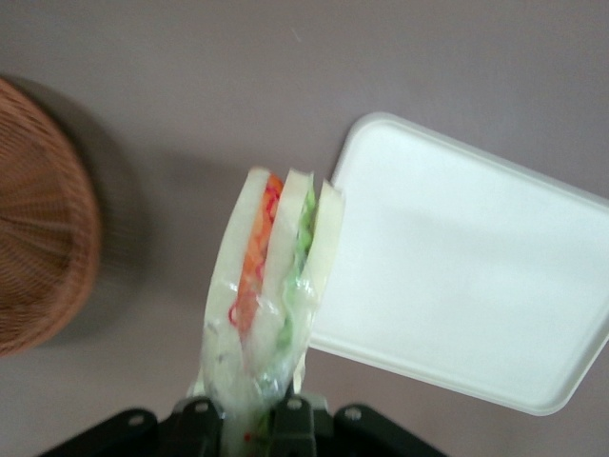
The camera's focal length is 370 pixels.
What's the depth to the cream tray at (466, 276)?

Approx. 42.0 centimeters

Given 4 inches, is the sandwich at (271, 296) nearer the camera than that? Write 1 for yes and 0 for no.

0

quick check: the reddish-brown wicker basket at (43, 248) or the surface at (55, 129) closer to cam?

The surface at (55, 129)

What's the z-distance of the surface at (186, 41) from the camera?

Approx. 34.9 centimeters

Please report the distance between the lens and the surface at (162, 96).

Approx. 36.1 centimeters

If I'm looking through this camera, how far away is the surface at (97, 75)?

Approx. 35.5 centimeters

